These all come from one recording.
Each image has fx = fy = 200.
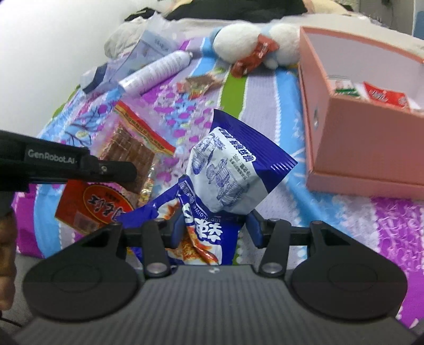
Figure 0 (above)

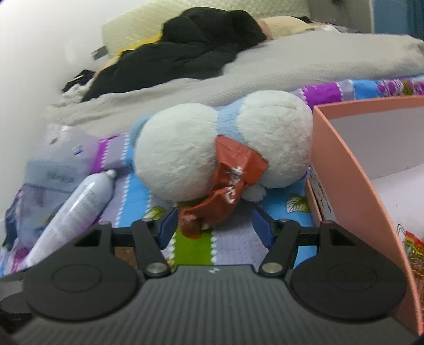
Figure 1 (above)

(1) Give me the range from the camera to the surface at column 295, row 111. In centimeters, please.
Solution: 18.4 centimetres.
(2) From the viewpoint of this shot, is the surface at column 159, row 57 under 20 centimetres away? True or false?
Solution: False.
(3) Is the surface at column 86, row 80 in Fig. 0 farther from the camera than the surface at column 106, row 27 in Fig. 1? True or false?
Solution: False.
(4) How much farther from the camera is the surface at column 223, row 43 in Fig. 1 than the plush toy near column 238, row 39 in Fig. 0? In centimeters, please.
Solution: 19.8 centimetres.
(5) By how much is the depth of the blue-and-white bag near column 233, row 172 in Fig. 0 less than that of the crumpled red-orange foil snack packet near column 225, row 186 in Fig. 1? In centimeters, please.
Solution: 7.3 centimetres.
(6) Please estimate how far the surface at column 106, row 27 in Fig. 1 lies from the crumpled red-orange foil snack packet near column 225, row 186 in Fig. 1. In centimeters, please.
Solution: 185.0 centimetres.
